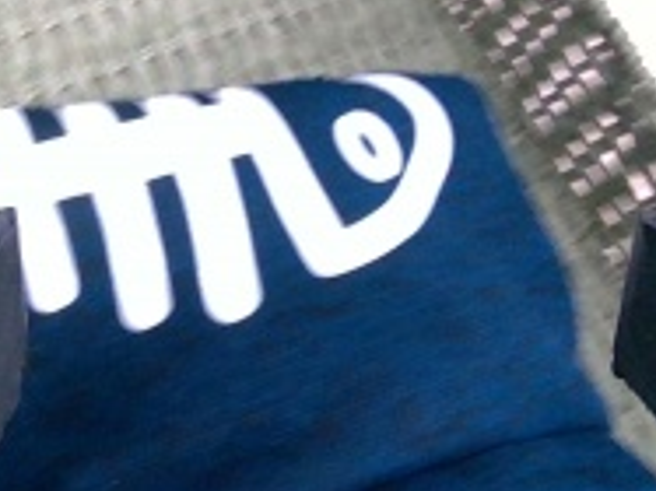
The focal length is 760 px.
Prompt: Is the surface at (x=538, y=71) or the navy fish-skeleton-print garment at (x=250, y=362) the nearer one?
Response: That would be the navy fish-skeleton-print garment at (x=250, y=362).

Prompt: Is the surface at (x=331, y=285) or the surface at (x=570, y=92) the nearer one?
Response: That would be the surface at (x=331, y=285).

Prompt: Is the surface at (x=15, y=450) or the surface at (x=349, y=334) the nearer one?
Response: That would be the surface at (x=15, y=450).

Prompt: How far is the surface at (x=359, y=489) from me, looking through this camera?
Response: Maybe 0.157 meters.

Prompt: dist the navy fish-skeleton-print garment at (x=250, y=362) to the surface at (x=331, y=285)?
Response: Close to 0.026 meters.

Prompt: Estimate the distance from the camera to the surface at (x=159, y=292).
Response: I'd say 0.156 meters.

